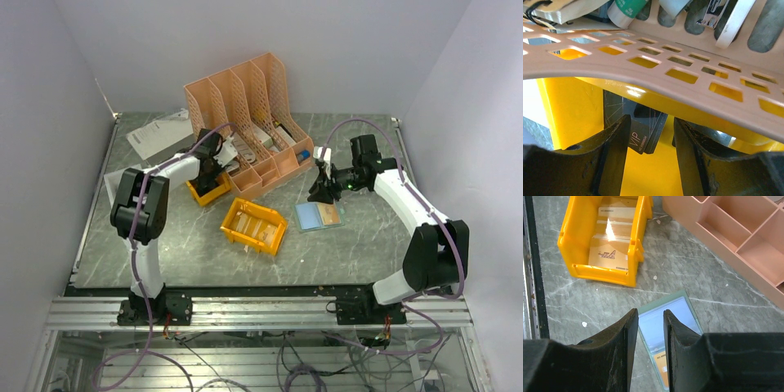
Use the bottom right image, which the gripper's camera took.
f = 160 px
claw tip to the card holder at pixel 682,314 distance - 0.14 meters
